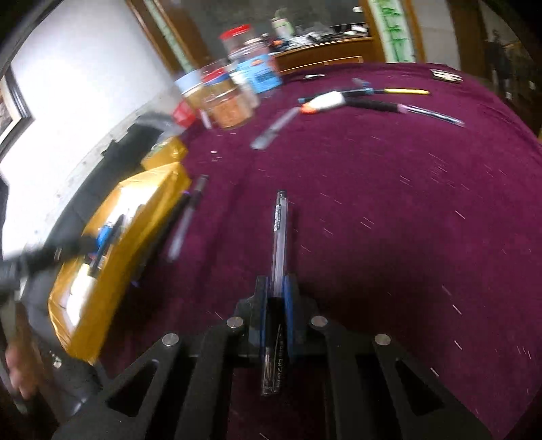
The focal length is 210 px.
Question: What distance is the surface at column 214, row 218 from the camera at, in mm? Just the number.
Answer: 230

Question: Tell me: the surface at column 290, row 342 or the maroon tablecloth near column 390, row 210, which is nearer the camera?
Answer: surface at column 290, row 342

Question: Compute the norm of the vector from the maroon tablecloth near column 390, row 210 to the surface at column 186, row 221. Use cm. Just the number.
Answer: 22.5

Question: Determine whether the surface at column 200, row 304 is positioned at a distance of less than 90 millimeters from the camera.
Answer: nope

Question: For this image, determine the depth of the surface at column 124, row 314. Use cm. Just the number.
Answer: 18.2

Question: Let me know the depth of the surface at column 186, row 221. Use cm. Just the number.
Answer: 24.7

